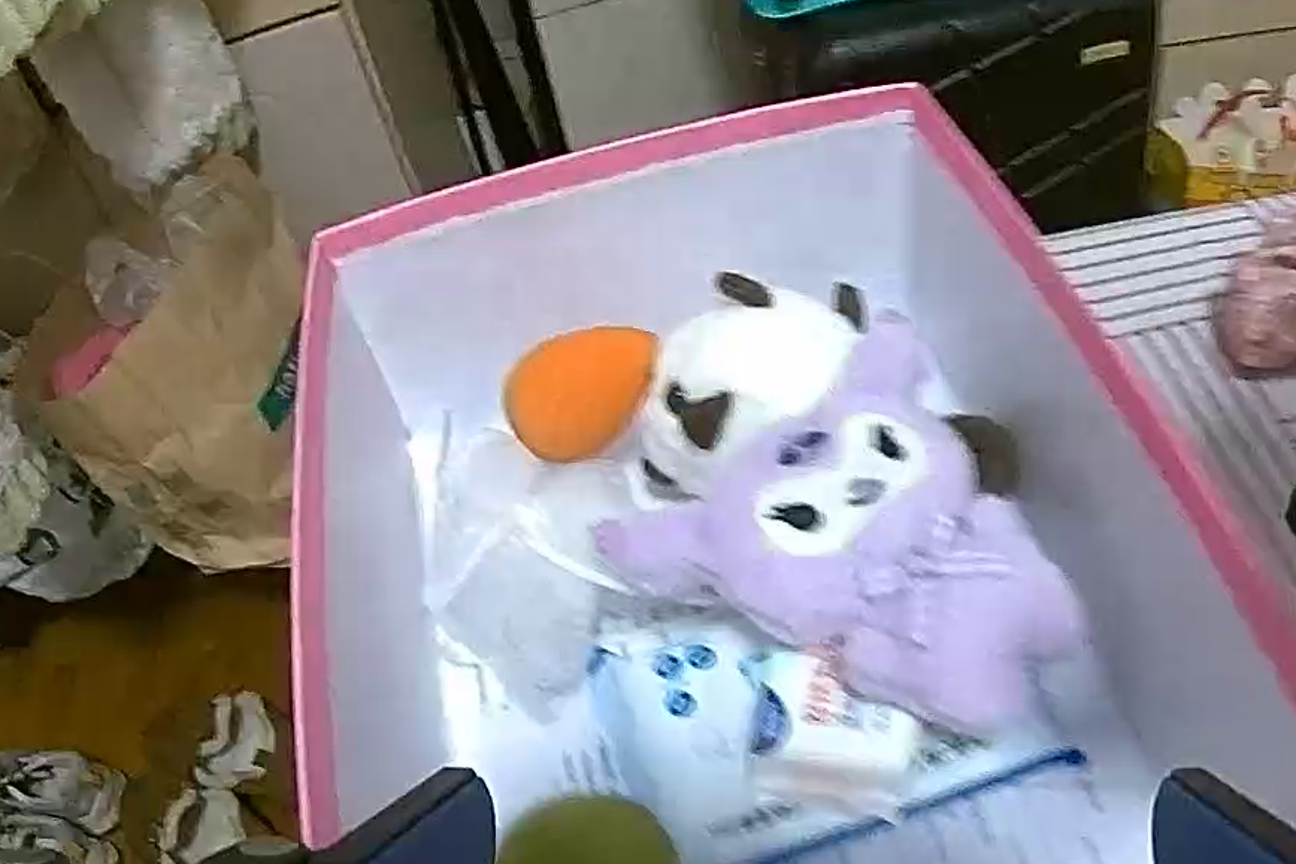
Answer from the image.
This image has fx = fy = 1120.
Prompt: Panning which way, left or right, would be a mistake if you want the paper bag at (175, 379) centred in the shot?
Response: right

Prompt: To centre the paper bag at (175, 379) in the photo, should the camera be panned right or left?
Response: left

